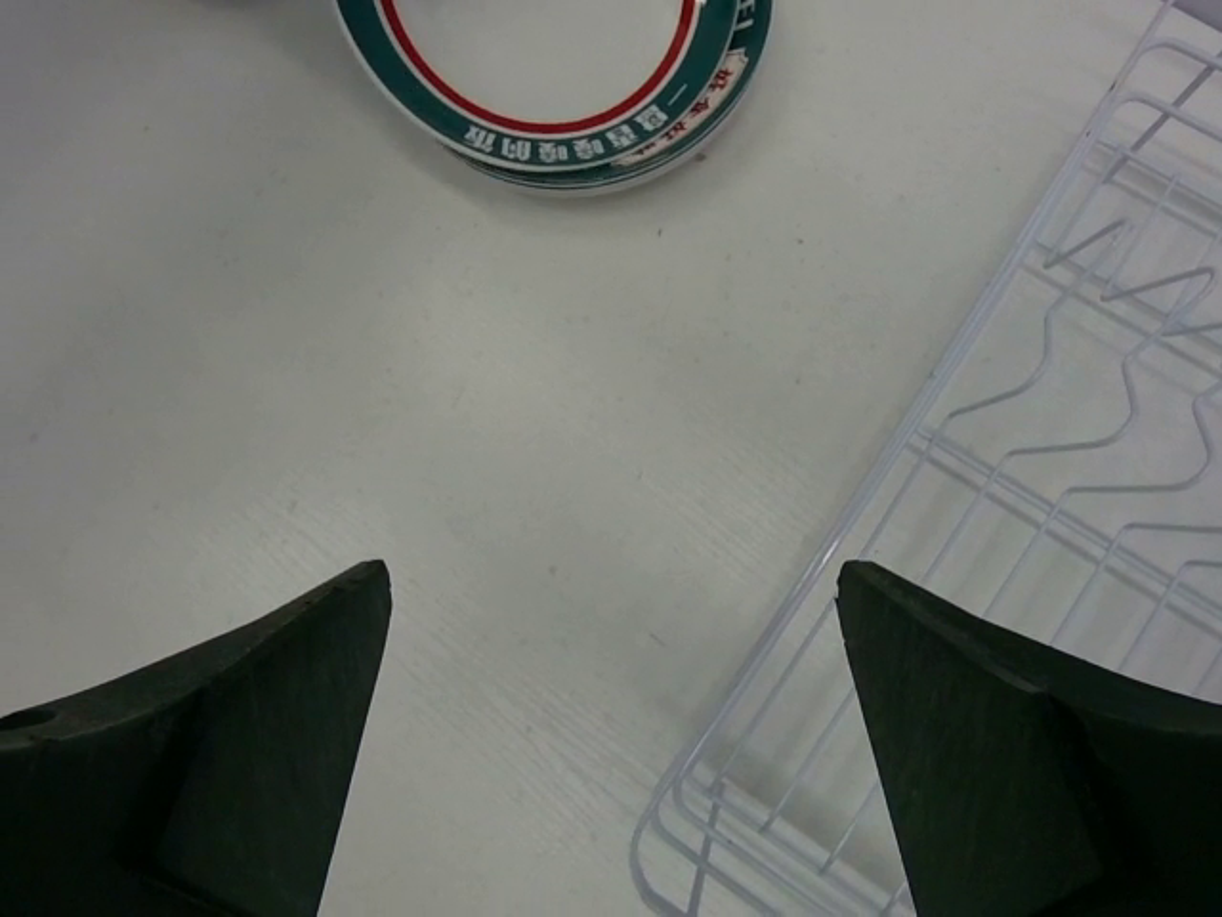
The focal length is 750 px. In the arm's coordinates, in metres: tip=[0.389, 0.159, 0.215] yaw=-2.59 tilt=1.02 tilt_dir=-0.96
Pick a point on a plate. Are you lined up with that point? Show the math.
Plate: pixel (524, 85)
Going straight down, the gripper lands at: (658, 589)
Error right in the picture ≈ -0.068 m
Error up in the picture ≈ 0.277 m
Picture right, in the arm's axes = (cos(yaw), sin(yaw)) = (cos(-2.59), sin(-2.59)) = (-0.852, -0.524)
Picture up, in the arm's axes = (-sin(yaw), cos(yaw)) = (0.524, -0.852)
Move = error right · picture right + error up · picture up = -0.068 · (-0.852, -0.524) + 0.277 · (0.524, -0.852) = (0.203, -0.200) m
Target = tip + move = (0.389, 0.159) + (0.203, -0.200) = (0.592, -0.041) m
Length of the move = √(0.203² + (-0.200)²) = 0.285 m
Lined up (within 0.02 m)? 0.285 ≥ 0.02, so no
